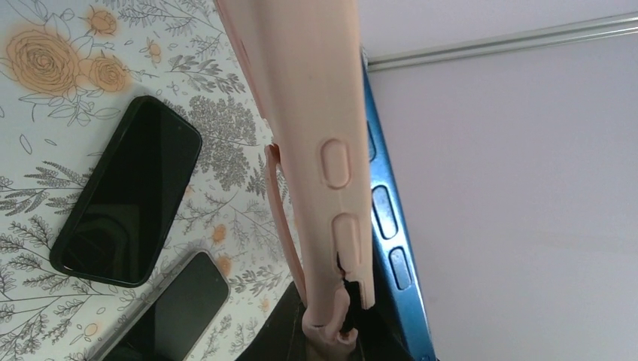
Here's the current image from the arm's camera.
| camera range to the spot at pixel column 565, row 101 | 656 millimeters |
| viewer distance to the black phone at pixel column 124, row 191 | 258 millimeters |
| additional distance the spot at pixel column 554, row 299 beyond the phone case at pixel column 308, row 98 | 606 millimeters |
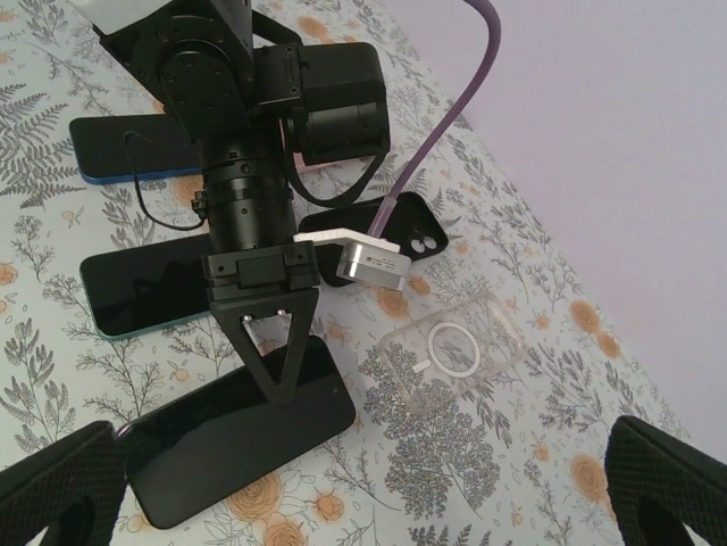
| camera range to the spot at pixel column 301, row 85 | 285 millimeters |
| viewer distance to the blue-edged phone at pixel column 144, row 296 | 368 millimeters |
| additional distance the black phone at pixel column 240, row 425 beyond the spot at pixel column 27, row 490 | 264 millimeters |
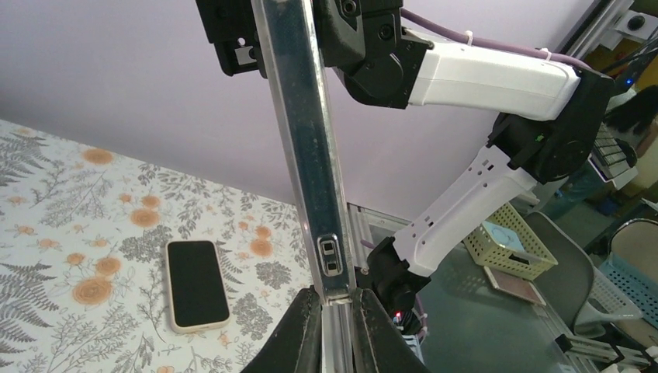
| camera range to the spot at pixel column 51, row 256 | 431 millimeters |
| viewer distance to the spot at pixel column 248, row 291 | 514 millimeters |
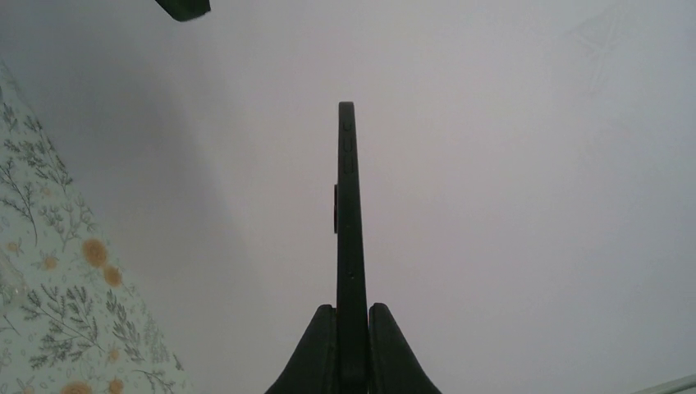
| camera range to the phone at pixel column 348, row 213 | 115 millimeters |
| viewer distance to the spot at pixel column 423, row 324 | 545 millimeters |
